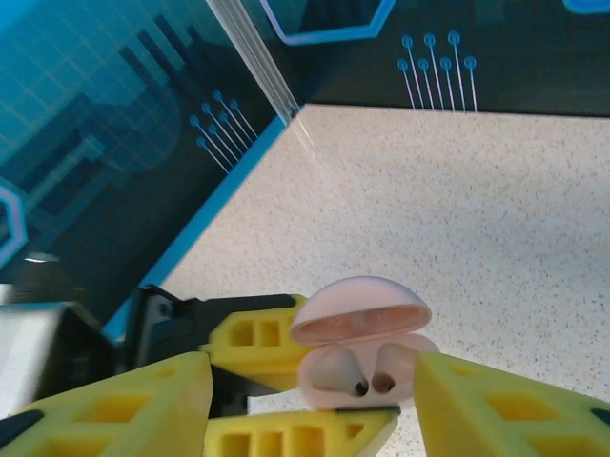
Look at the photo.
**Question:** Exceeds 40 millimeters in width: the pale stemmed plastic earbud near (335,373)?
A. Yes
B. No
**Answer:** B

